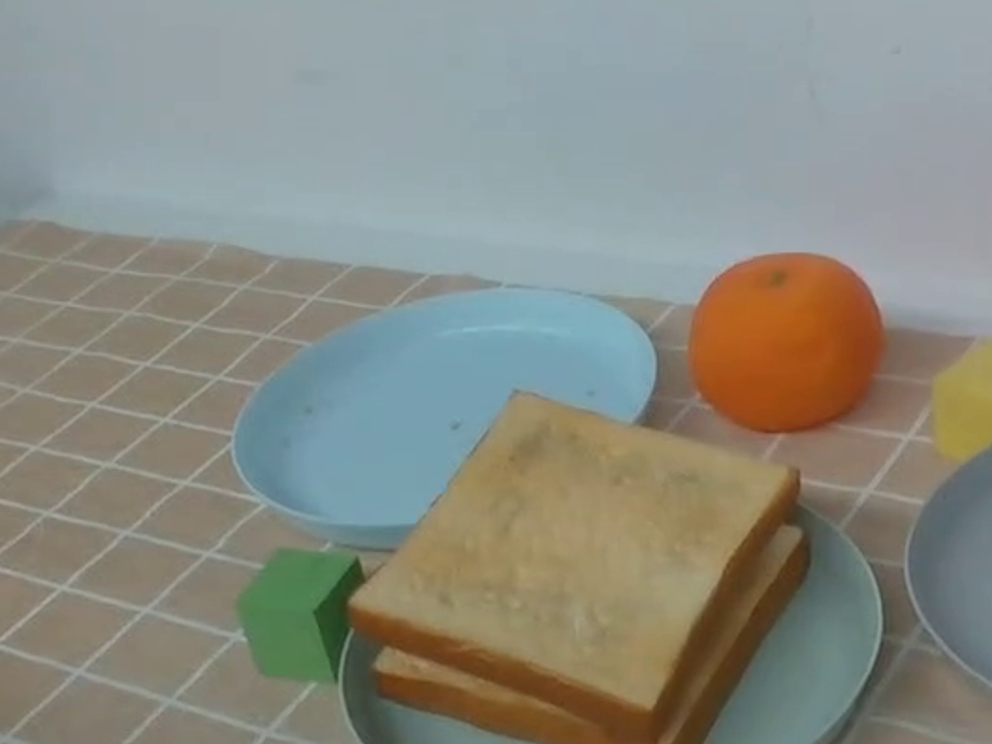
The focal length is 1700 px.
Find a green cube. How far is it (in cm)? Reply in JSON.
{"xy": [290, 601], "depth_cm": 61.3}
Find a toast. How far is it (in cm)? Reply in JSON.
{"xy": [560, 579], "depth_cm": 56.7}
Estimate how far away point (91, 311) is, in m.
0.925
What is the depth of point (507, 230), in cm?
86.8
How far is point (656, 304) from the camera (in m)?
0.807
